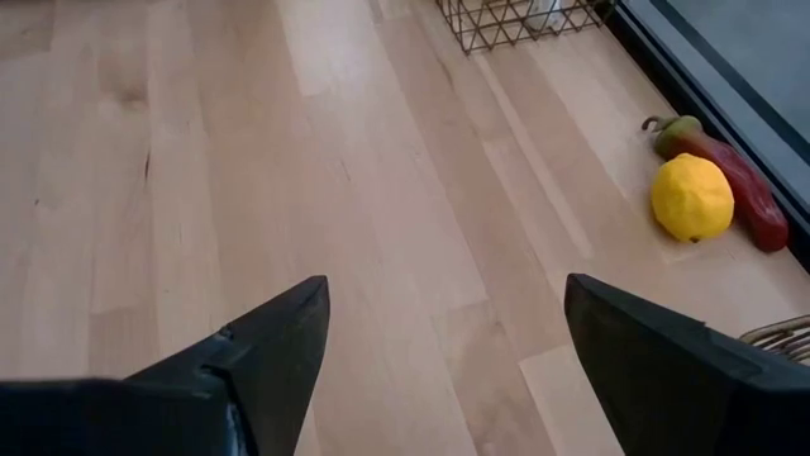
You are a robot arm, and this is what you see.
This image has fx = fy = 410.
### How far does the arm still need to advance before the fingertips are even with the pepper @ <681, 138> (mm)?
248 mm.

### The gripper tips — how far from the yellow lemon @ <692, 198> (mm)?
274 mm.

### Sideways and up-down adjustment to point the claw at the pepper @ <681, 138> (mm)?
218 mm to the right; 6 mm up.

